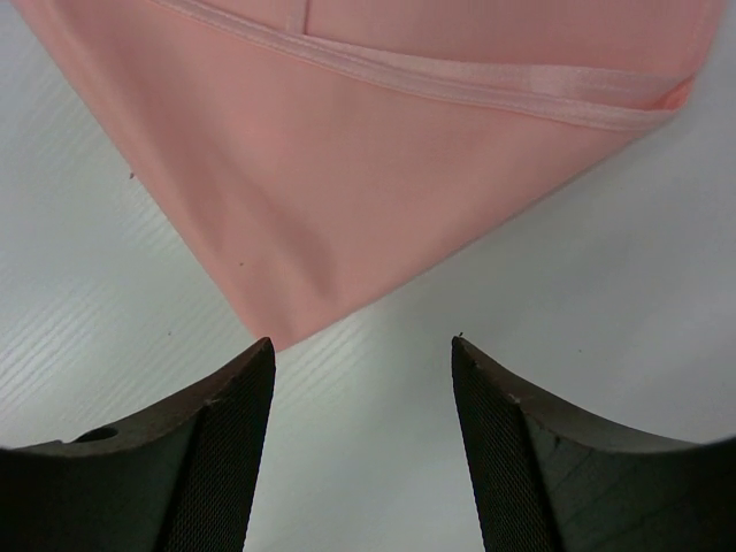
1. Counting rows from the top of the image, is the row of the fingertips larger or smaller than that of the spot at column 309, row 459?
Smaller.
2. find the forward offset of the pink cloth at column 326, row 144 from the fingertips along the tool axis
9.8 centimeters.
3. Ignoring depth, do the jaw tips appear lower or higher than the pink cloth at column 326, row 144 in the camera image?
Lower.
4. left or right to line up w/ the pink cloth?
Left.
